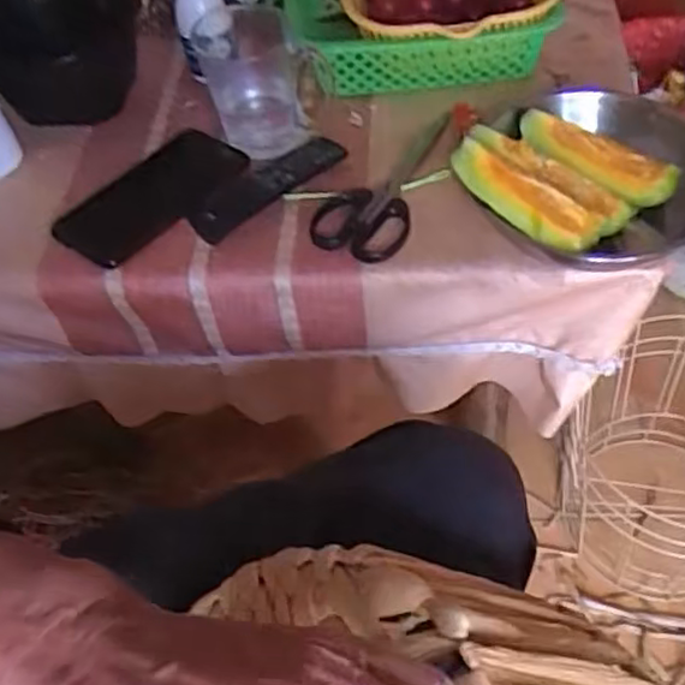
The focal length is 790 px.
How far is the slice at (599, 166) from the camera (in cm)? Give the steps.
Edges: (519, 130), (672, 195)
Physical size ≈ 13.5 cm
Size in pixels = √((672 − 519)² + (195 − 130)²) = 166 px
Distance = focal length × physical size ÷ size in pixels = 790 × 13.5 ÷ 166 = 64.2 cm
